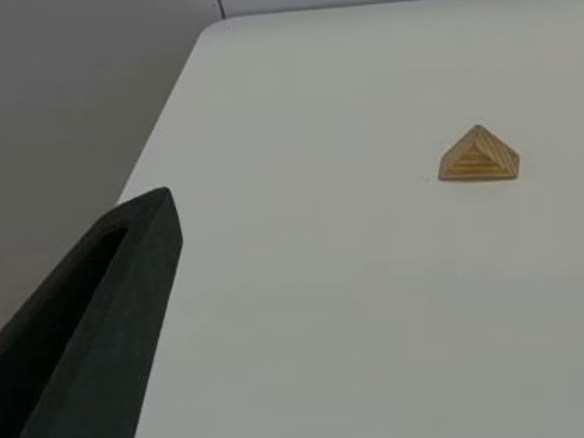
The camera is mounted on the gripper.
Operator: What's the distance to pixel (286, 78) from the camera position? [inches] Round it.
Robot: Roughly 26 in from the viewpoint.
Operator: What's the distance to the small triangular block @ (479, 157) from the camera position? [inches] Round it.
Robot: Roughly 21 in from the viewpoint.
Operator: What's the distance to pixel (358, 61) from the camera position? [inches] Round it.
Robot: Roughly 26 in from the viewpoint.
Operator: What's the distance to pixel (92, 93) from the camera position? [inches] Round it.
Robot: Roughly 34 in from the viewpoint.
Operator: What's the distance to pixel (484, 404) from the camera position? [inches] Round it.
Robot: Roughly 16 in from the viewpoint.
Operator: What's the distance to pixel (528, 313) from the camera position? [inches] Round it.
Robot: Roughly 17 in from the viewpoint.
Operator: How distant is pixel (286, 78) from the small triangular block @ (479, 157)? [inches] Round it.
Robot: About 8 in apart.
